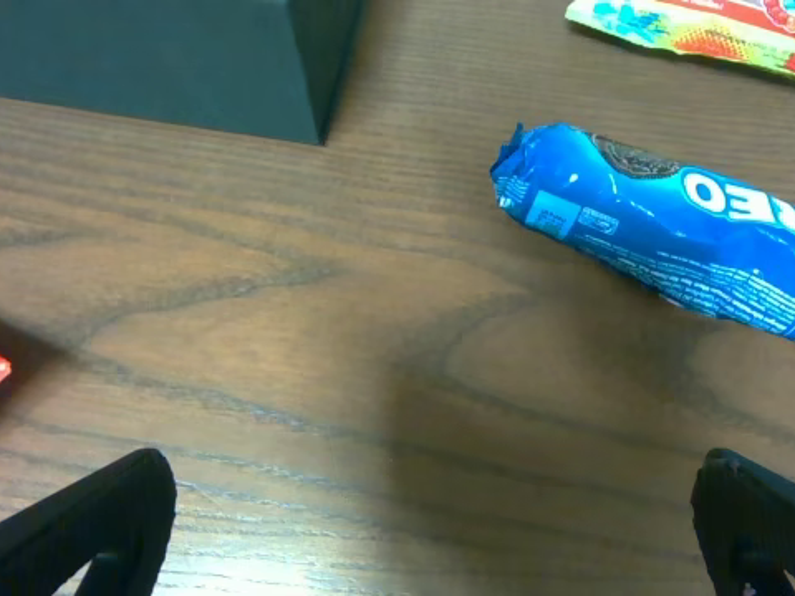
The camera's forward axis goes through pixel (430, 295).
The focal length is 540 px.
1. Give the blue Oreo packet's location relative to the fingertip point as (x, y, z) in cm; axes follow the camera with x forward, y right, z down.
9.6, 10.8, -5.1
